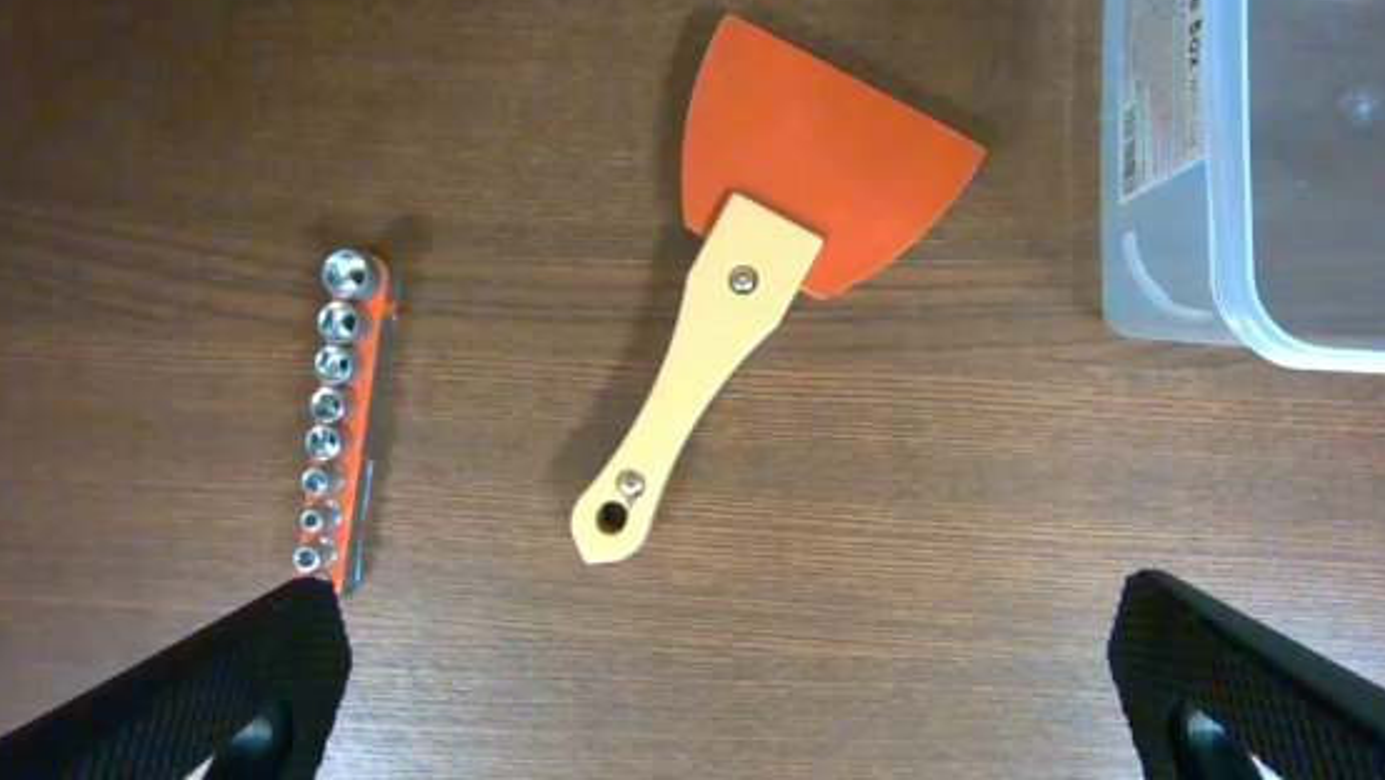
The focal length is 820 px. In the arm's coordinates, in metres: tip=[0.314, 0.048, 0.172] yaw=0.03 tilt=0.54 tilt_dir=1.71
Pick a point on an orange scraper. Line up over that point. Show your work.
Orange scraper: pixel (771, 308)
Going straight down, the gripper lands at: (764, 472)
Gap right in the image ≈ 0.003 m
Gap up in the image ≈ 0.054 m
Image right, in the arm's axes = (cos(yaw), sin(yaw)) = (cos(0.03), sin(0.03)) = (1.000, 0.030)
Image up, in the arm's axes = (-sin(yaw), cos(yaw)) = (-0.030, 1.000)
Move = gap right × image right + gap up × image up = 0.003 × (1.000, 0.030) + 0.054 × (-0.030, 1.000) = (0.001, 0.054) m
Goal = tip + move = (0.314, 0.048) + (0.001, 0.054) = (0.315, 0.102) m
Distance to move = √(0.001² + 0.054²) = 0.054 m
Lined up to begin with (within 0.02 m)? 0.054 ≥ 0.02, so no
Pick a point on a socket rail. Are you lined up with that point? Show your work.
Socket rail: pixel (341, 421)
Going straight down, the gripper lands at: (764, 472)
Gap right in the image ≈ -0.141 m
Gap up in the image ≈ 0.015 m
Image right, in the arm's axes = (cos(yaw), sin(yaw)) = (cos(0.03), sin(0.03)) = (1.000, 0.030)
Image up, in the arm's axes = (-sin(yaw), cos(yaw)) = (-0.030, 1.000)
Move = gap right × image right + gap up × image up = -0.141 × (1.000, 0.030) + 0.015 × (-0.030, 1.000) = (-0.141, 0.011) m
Goal = tip + move = (0.314, 0.048) + (-0.141, 0.011) = (0.173, 0.059) m
Distance to move = √((-0.141)² + 0.011²) = 0.141 m
Lined up (within 0.02 m)? 0.141 ≥ 0.02, so no
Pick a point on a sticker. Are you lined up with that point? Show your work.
Sticker: pixel (1153, 31)
Going straight down, the gripper lands at: (764, 472)
Gap right in the image ≈ 0.110 m
Gap up in the image ≈ 0.129 m
Image right, in the arm's axes = (cos(yaw), sin(yaw)) = (cos(0.03), sin(0.03)) = (1.000, 0.030)
Image up, in the arm's axes = (-sin(yaw), cos(yaw)) = (-0.030, 1.000)
Move = gap right × image right + gap up × image up = 0.110 × (1.000, 0.030) + 0.129 × (-0.030, 1.000) = (0.106, 0.132) m
Goal = tip + move = (0.314, 0.048) + (0.106, 0.132) = (0.420, 0.180) m
Distance to move = √(0.106² + 0.132²) = 0.169 m
Lined up (within 0.02 m)? 0.169 ≥ 0.02, so no
